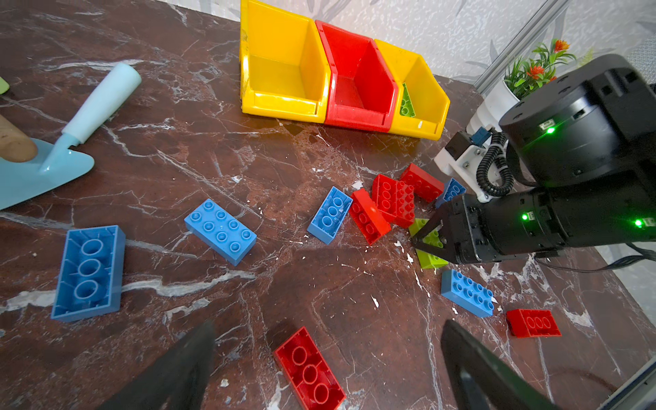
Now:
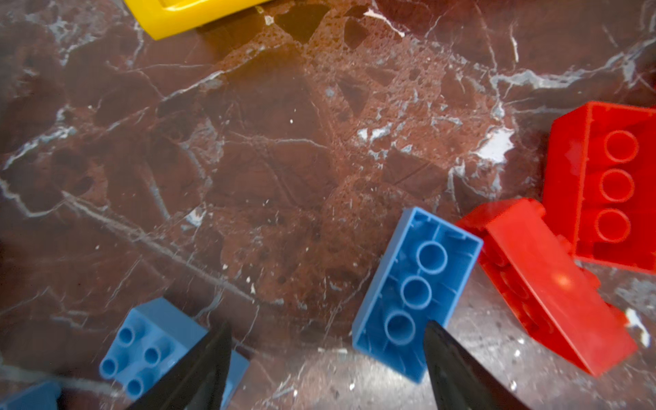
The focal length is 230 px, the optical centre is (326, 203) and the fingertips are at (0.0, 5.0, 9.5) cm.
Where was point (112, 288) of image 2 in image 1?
[178, 198]
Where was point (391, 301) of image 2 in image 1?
[325, 212]
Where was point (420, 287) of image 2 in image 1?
[334, 210]
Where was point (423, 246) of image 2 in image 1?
[335, 198]
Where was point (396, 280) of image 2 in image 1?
[326, 207]
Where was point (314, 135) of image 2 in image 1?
[295, 164]
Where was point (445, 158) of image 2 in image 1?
[342, 184]
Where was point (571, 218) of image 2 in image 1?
[376, 199]
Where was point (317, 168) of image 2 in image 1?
[295, 175]
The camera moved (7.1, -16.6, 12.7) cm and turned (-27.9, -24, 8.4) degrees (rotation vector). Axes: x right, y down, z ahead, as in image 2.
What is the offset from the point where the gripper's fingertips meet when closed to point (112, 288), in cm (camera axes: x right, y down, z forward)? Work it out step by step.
Match in image 1: (178, 198)
Lens distortion: small
With the camera's turn undone = (178, 198) rotated by (27.9, 24, -8.4) degrees = (276, 100)
Parallax in y = 100 - 288 = -188 px
Pixels from centre = 100 - 203 = -103 px
Depth = (focal length * move down - pixels from centre * move ahead) / parallax = (230 * (-16.6) - (-103) * 12.7) / (-188) = (-3818 - (-1308.1)) / (-188) = -2509.9 / (-188) = 13.4 cm
Right of the camera ≈ -12.5 cm
Down from the camera ≈ 4.7 cm
Offset = (right, down, depth) - fingertips = (-12.5, 4.7, 13.4) - (0.0, 5.0, 9.5) = (-12.5, -0.3, 3.9) cm
Between the fingers? no
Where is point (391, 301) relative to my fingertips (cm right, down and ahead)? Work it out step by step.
Match in image 1: (325, 212)
Lens distortion: small
With the camera's turn undone = (325, 212) rotated by (27.9, 24, -8.4) degrees = (427, 77)
Parallax in y = 77 - 301 = -224 px
Pixels from centre = 77 - 203 = -126 px
Depth = (focal length * move down - pixels from centre * move ahead) / parallax = (230 * (-16.6) - (-126) * 12.7) / (-224) = (-3818 - (-1600.2)) / (-224) = -2217.8 / (-224) = 9.9 cm
Right of the camera ≈ 2.8 cm
Down from the camera ≈ 3.9 cm
Offset = (right, down, depth) - fingertips = (2.8, 3.9, 9.9) - (0.0, 5.0, 9.5) = (2.8, -1.1, 0.4) cm
Between the fingers? maybe
